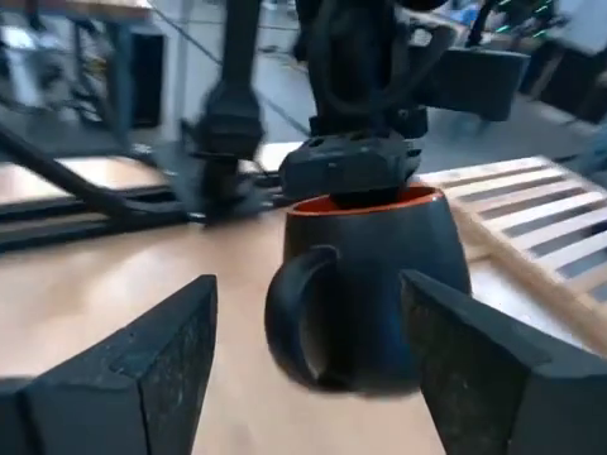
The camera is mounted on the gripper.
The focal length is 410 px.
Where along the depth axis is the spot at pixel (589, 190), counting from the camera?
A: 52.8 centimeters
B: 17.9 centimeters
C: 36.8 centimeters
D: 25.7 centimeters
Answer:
A: 52.8 centimeters
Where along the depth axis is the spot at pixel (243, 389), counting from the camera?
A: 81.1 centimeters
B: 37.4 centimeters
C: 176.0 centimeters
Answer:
B: 37.4 centimeters
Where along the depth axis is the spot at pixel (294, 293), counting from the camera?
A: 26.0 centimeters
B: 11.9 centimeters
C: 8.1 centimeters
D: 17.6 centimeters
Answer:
D: 17.6 centimeters
